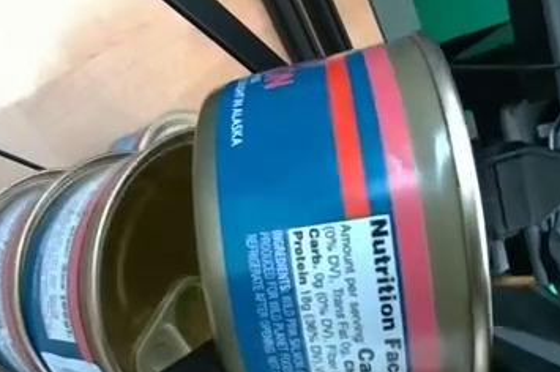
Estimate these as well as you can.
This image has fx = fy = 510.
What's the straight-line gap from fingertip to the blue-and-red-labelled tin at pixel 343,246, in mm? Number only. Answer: 36
